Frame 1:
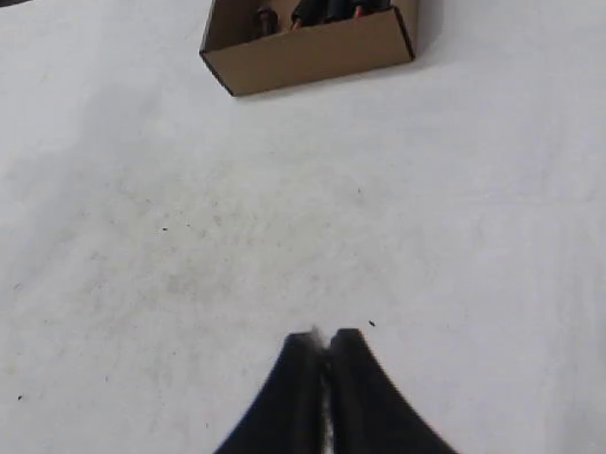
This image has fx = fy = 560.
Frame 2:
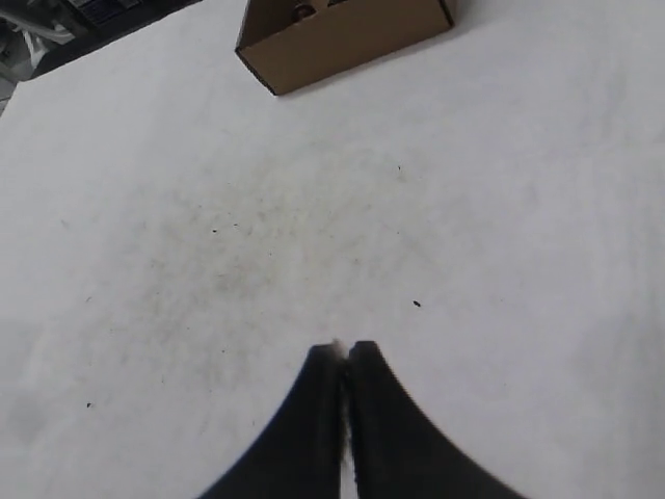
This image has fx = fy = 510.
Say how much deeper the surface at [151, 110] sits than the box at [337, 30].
144 millimeters

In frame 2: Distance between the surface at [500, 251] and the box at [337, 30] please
198 millimeters

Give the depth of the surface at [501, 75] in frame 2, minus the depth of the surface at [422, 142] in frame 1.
-68 millimeters

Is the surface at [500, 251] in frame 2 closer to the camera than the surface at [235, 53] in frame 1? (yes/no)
yes

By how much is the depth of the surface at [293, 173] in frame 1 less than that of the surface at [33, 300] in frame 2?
57 millimeters

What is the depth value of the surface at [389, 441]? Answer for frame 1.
78 millimeters

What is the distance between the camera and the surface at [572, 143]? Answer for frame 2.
241 millimeters

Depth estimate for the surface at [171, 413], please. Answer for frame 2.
295 millimeters

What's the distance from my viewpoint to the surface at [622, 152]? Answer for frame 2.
222 millimeters

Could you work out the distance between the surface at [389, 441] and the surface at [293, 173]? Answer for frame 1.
307 millimeters

